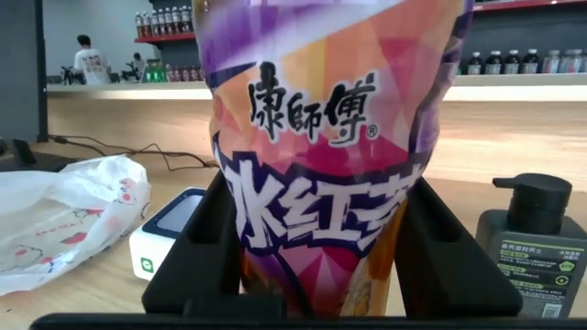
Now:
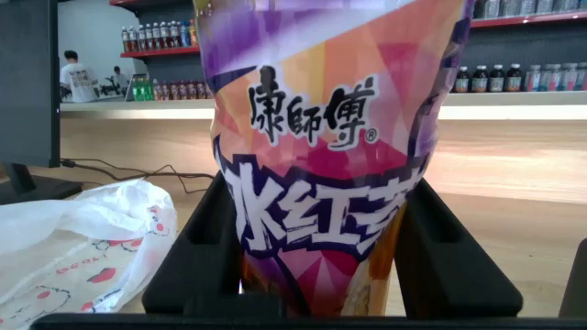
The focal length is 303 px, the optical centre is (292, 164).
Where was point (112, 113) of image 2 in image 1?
[102, 93]
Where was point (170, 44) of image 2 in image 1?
[181, 29]
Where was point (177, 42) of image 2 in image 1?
[188, 27]
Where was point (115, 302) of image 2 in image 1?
[70, 257]
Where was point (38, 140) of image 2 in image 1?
[29, 117]
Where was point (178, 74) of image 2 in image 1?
[190, 59]
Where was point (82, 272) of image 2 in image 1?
[57, 235]
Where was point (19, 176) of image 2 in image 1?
[20, 151]
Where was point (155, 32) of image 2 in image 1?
[167, 17]
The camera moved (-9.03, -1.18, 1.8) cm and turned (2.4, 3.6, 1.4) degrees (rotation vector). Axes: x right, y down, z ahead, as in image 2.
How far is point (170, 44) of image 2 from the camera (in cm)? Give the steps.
Same point in image 1: (181, 29)
Lens distortion: small
Corrected for the turn = (181, 29) rotated by (-2.4, -3.6, -1.4) degrees = (158, 44)
Disparity in x = 158 - 170 = -12 px
Pixels from centre = 158 - 292 = -134 px
Depth = (focal length * move right - pixels from centre * move ahead) / disparity = (303 * (-9.03) - (-134) * 1.8) / (-12) = (-2736.09 - (-241.2)) / (-12) = -2494.89 / (-12) = 207.9 cm
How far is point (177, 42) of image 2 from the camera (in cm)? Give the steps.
Same point in image 1: (188, 27)
Lens distortion: small
Corrected for the turn = (188, 27) rotated by (-2.4, -3.6, -1.4) degrees = (165, 42)
Disparity in x = 165 - 177 = -12 px
Pixels from centre = 165 - 292 = -127 px
Depth = (focal length * move right - pixels from centre * move ahead) / disparity = (303 * (-9.03) - (-127) * 1.8) / (-12) = (-2736.09 - (-228.6)) / (-12) = -2507.49 / (-12) = 209.0 cm
